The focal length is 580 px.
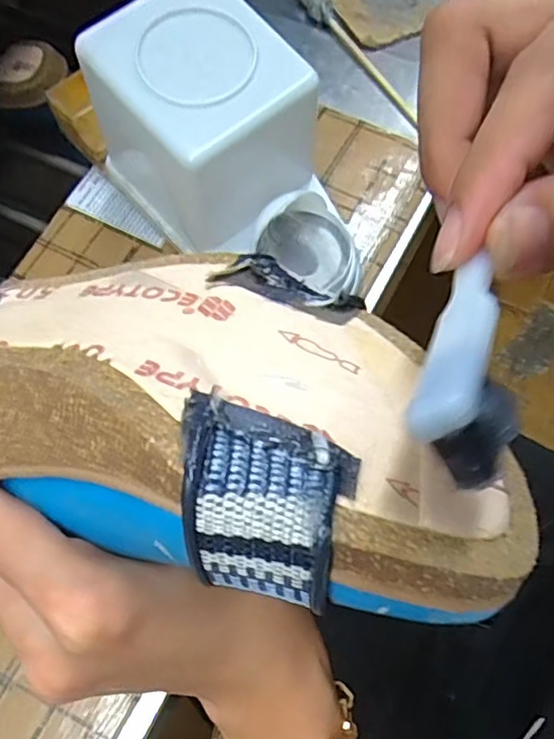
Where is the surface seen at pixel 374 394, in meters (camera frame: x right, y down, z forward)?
(0.024, 0.007, 0.144)

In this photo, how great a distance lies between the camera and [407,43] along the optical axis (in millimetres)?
520

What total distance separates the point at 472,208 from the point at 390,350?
41 millimetres

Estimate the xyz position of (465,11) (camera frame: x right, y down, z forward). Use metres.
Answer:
(0.044, -0.081, 0.152)

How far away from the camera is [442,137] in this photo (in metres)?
0.158

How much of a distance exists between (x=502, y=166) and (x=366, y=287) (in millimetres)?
287

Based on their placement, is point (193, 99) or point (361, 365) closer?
point (361, 365)

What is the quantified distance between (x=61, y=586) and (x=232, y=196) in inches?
11.63

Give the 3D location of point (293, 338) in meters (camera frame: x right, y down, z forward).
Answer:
(0.004, -0.007, 0.152)

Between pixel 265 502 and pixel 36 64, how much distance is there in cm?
52.1

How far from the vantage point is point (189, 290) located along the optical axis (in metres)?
0.163

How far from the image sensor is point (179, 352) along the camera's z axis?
14.0 centimetres

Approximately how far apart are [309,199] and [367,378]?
0.856 ft

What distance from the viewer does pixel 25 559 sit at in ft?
0.452

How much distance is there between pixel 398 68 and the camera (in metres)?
0.513

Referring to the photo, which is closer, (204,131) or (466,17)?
(466,17)

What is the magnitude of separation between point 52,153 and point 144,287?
1.464 ft

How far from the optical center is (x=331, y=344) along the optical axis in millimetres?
154

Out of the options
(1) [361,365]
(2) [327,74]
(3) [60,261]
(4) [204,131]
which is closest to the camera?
(1) [361,365]

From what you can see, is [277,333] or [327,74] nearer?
[277,333]

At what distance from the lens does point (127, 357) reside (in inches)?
5.43

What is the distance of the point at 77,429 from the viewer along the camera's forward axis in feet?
0.418

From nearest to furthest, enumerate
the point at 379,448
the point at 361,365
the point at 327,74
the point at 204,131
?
the point at 379,448 < the point at 361,365 < the point at 204,131 < the point at 327,74
